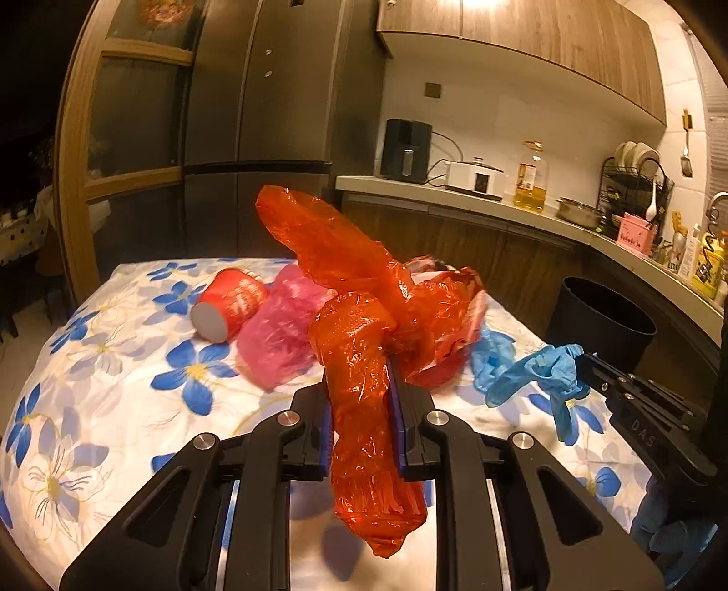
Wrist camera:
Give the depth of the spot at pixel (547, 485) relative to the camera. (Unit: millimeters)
I'd estimate 48 millimeters.
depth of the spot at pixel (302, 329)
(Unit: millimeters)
247 millimeters, roughly.
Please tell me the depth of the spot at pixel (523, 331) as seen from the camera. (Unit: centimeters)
Looks like 41.1 centimeters.
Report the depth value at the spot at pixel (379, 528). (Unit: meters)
Approximately 0.077 meters.
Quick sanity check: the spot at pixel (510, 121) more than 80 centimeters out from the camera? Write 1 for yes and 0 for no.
1
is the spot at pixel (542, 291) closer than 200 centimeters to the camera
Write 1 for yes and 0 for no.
1
